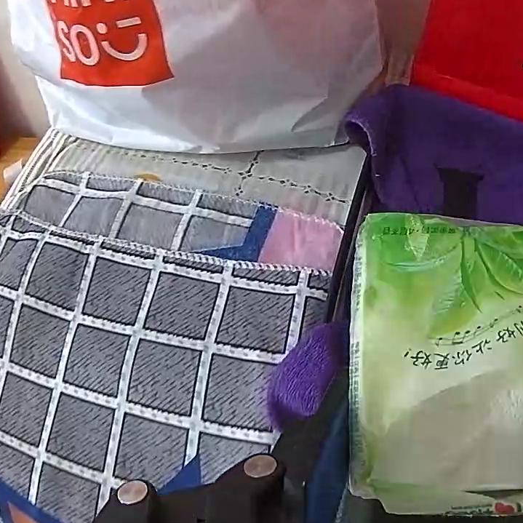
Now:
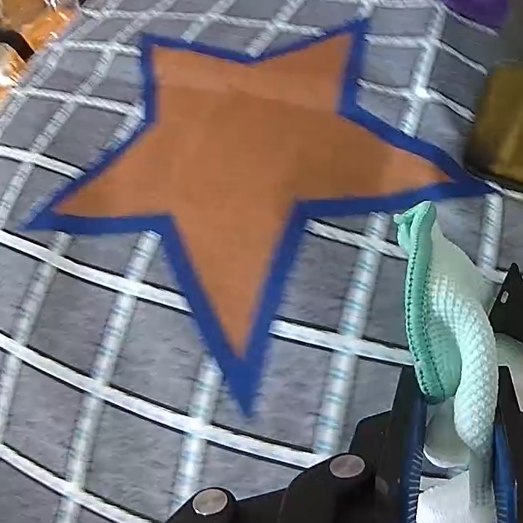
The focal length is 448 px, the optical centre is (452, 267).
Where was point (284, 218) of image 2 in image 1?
out of view
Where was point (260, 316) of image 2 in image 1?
out of view
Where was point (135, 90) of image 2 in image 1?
out of view
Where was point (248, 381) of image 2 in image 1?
out of view
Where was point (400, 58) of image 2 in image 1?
out of view
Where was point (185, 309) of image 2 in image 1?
out of view
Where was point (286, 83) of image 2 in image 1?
out of view
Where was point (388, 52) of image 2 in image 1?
out of view
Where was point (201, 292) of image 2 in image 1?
out of view
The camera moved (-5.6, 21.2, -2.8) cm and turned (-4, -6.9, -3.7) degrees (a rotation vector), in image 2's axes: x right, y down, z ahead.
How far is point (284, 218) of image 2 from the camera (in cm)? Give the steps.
Same point in image 1: out of view, so can't triangulate
Estimated depth ≈ 15.7 cm
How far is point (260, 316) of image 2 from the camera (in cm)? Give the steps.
Same point in image 1: out of view, so can't triangulate
Estimated depth ≈ 14.1 cm
